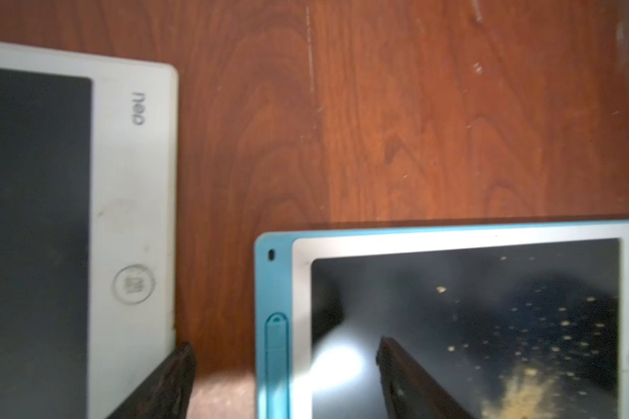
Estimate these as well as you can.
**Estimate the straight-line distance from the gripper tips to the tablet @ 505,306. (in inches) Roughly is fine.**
5in

